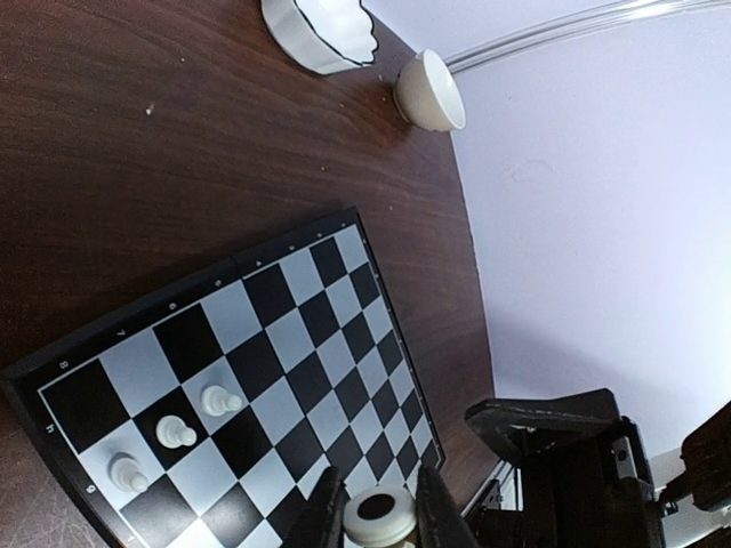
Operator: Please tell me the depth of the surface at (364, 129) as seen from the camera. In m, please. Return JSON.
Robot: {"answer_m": 0.389}
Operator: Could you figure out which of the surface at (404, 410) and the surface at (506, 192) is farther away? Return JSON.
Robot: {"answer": "surface at (506, 192)"}
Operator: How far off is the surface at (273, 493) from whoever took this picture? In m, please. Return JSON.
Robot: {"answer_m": 0.200}
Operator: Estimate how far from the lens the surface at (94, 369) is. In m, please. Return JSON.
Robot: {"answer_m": 0.135}
